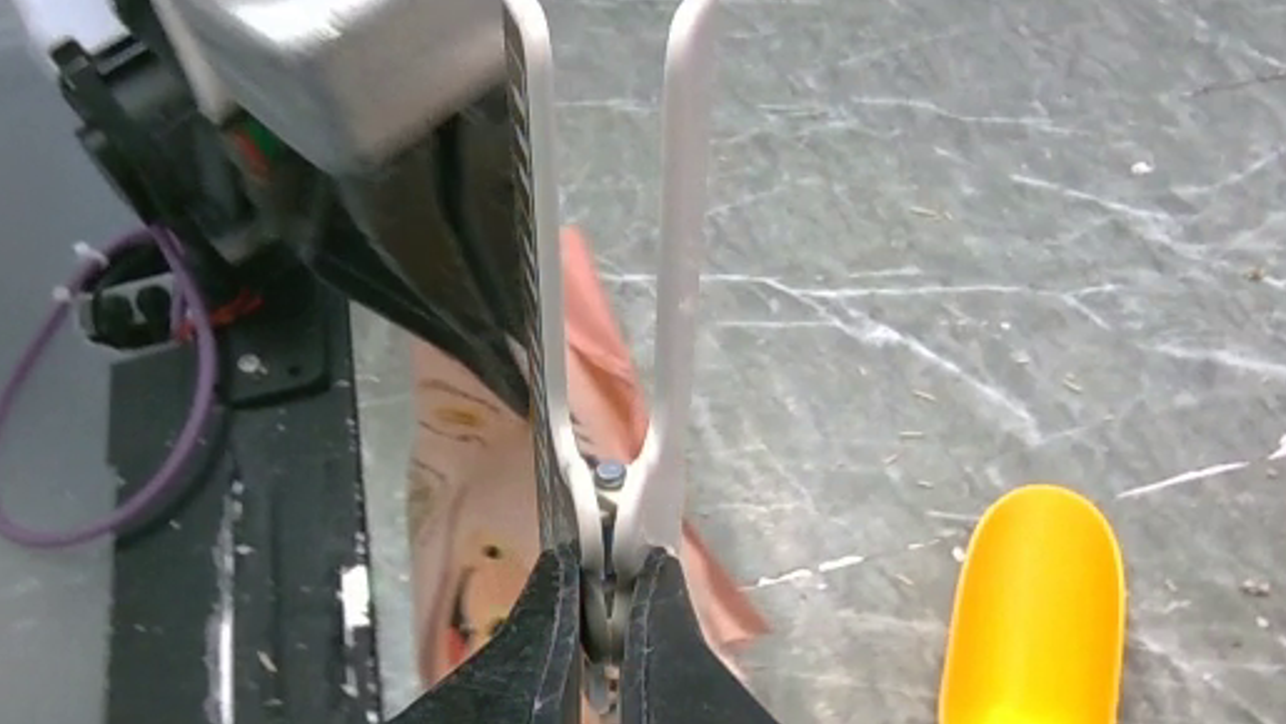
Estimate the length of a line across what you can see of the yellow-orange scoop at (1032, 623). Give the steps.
True size ≈ 5.8 cm
Opposite edges: (953, 617), (1122, 631)
Size in pixels = √((1122 - 953)² + (631 - 617)²) = 170 px
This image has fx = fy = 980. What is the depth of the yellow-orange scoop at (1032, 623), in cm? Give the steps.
Depth = focal length × true size / size in pixels = 980 × 5.8 / 170 = 33.4 cm
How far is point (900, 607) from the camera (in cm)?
41.4
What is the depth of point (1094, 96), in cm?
55.6
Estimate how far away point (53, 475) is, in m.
0.485
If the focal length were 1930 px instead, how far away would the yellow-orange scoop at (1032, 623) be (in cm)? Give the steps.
Depth = focal length × true size / size in pixels = 1930 × 5.8 / 170 = 65.8 cm
